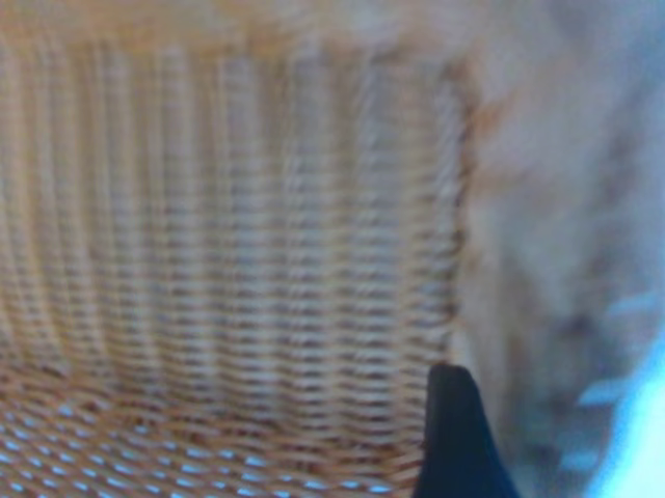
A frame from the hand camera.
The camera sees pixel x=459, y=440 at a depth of ninety-five millimetres.
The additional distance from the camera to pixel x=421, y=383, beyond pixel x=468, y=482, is one hundred fourteen millimetres.
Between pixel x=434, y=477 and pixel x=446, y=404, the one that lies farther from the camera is pixel x=446, y=404.
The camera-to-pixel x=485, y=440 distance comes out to ninety-six millimetres.
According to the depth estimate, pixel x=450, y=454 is ninety-two millimetres from the camera.
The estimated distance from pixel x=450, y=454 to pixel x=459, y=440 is four millimetres.
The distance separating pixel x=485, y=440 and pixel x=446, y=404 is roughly eleven millimetres.
